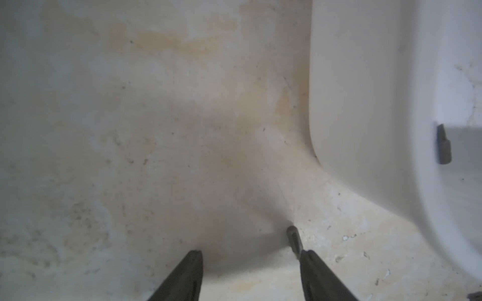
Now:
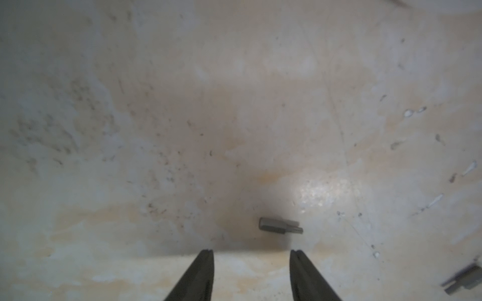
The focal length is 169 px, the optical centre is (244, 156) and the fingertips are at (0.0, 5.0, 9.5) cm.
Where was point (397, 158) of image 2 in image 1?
[340, 268]
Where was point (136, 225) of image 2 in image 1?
out of view
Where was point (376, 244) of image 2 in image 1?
out of view
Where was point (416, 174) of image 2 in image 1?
[353, 280]
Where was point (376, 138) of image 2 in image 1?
[326, 254]
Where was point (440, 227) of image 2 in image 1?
out of view
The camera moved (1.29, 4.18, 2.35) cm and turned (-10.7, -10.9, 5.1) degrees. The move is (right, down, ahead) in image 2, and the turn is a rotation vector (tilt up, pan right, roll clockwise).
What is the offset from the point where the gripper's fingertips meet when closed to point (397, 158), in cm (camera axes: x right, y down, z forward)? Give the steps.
Match in image 1: (340, 268)
Lens distortion: small, but non-square pixels can throw off triangulation
Estimated depth ≈ 8.5 cm
Right of the camera = (x - centre x) × depth / focal length = (397 - 244) × 8.5 / 169 = 7.7 cm
Down from the camera = (y - centre y) × depth / focal length = (158 - 156) × 8.5 / 169 = 0.1 cm
Offset = (right, down, depth) - fingertips = (7.7, 0.1, 8.5) - (0.0, 5.0, 9.5) = (7.7, -4.9, -1.0) cm
Would closing now pinch that exact spot? no
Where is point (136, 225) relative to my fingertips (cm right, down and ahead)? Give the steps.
Match in image 1: out of view, so can't triangulate
Estimated depth ≈ 9.6 cm
Right of the camera ≈ -6.2 cm
Down from the camera ≈ 3.6 cm
Offset = (right, down, depth) - fingertips = (-6.2, 3.6, 9.6) - (0.0, 5.0, 9.5) = (-6.2, -1.4, 0.1) cm
Would closing now pinch that exact spot? no
